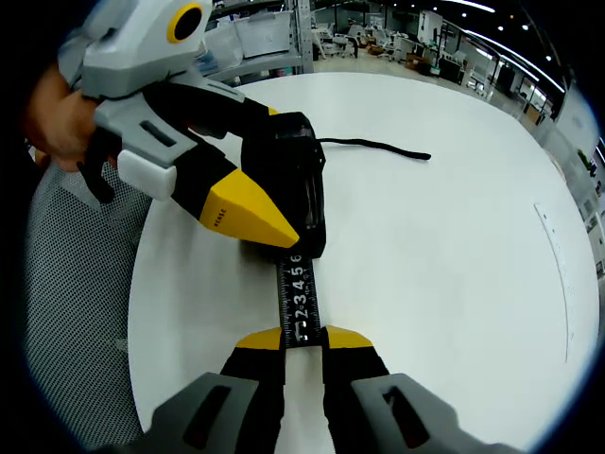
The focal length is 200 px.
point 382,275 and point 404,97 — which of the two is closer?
point 382,275

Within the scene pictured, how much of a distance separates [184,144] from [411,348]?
0.18 metres

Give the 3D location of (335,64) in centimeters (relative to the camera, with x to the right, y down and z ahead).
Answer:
(48.5, -278.5, 240.5)

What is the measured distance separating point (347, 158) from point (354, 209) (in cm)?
6.7

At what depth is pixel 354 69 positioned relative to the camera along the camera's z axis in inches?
89.22

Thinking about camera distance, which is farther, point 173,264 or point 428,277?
point 173,264

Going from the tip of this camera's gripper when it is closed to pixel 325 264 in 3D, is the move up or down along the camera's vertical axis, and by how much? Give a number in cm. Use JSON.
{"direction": "up", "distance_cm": 3.9}

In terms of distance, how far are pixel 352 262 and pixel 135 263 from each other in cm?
22.2

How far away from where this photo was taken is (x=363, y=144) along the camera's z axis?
205mm

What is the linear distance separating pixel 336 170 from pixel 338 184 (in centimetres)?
1.9

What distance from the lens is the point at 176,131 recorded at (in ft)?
0.24

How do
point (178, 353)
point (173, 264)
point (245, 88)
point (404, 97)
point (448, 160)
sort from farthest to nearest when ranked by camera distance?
point (245, 88) → point (404, 97) → point (448, 160) → point (173, 264) → point (178, 353)

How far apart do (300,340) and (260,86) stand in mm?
459

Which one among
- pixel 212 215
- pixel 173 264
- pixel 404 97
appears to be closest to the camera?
pixel 212 215

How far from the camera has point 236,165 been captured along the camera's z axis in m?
0.21

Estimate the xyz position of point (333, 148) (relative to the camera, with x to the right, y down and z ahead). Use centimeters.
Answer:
(3.1, -9.6, 20.9)

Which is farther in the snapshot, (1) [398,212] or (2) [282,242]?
(1) [398,212]

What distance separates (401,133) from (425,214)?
0.434 ft

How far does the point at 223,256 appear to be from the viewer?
0.509 ft

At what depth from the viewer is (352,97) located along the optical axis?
0.28m

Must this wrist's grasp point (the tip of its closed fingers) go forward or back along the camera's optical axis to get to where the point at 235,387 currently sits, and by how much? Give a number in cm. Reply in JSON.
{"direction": "back", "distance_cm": 7.6}

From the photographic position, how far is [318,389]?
10.3 cm

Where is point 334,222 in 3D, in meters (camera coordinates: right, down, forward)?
(0.023, -0.009, 0.163)

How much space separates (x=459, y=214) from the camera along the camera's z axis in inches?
6.21

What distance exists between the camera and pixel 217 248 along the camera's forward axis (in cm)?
16.0

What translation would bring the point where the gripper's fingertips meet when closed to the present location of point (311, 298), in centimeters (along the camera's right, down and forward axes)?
(-0.1, -2.2, -0.7)

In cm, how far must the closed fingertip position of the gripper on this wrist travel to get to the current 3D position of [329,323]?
1.2
